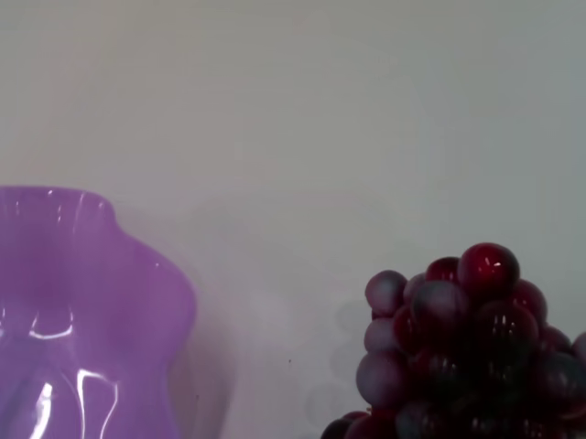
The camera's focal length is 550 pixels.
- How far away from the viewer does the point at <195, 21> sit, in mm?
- 453 mm
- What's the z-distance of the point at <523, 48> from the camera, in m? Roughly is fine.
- 0.37 m
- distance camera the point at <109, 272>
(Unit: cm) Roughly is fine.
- 25 cm
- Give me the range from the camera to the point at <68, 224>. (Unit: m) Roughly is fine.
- 0.25 m
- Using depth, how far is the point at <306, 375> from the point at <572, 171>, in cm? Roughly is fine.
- 18 cm
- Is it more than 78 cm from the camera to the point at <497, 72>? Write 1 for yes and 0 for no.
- 0
